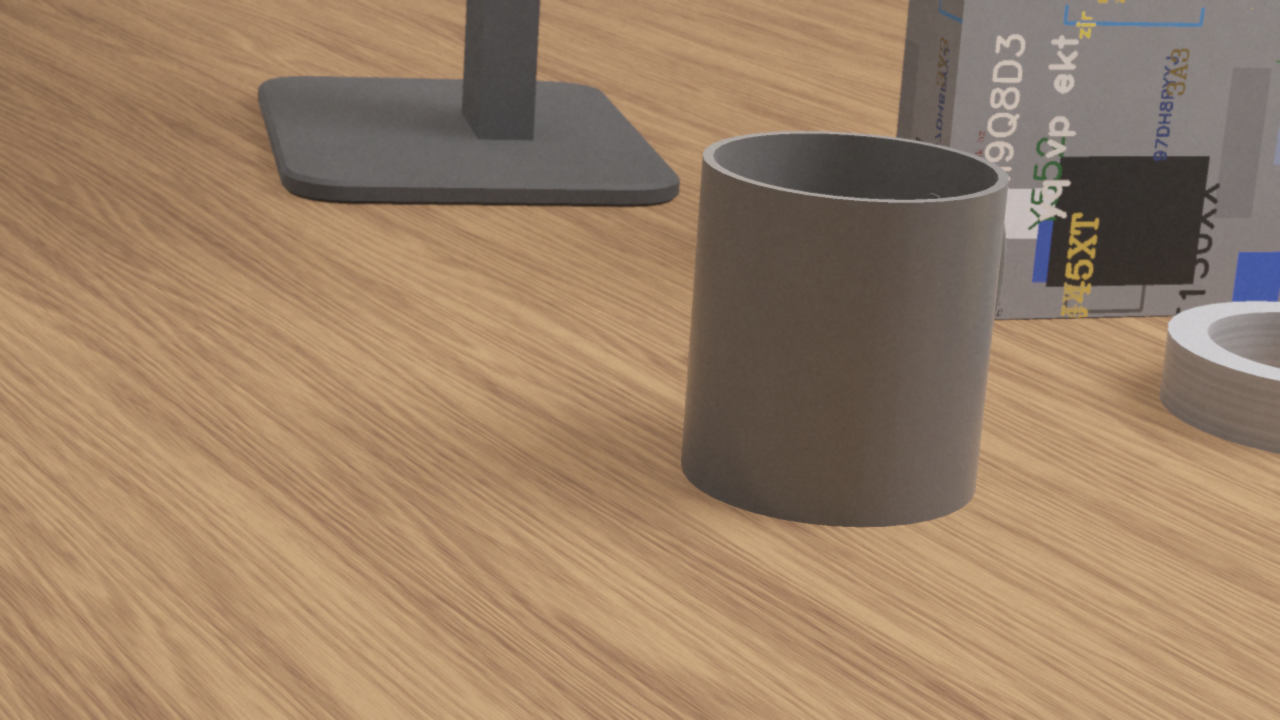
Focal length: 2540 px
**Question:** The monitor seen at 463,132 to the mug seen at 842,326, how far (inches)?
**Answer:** 18 in

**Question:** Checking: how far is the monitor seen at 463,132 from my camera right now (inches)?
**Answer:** 45 in

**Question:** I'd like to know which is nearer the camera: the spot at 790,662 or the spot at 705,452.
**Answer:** the spot at 790,662

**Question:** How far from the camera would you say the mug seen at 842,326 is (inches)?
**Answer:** 28 in

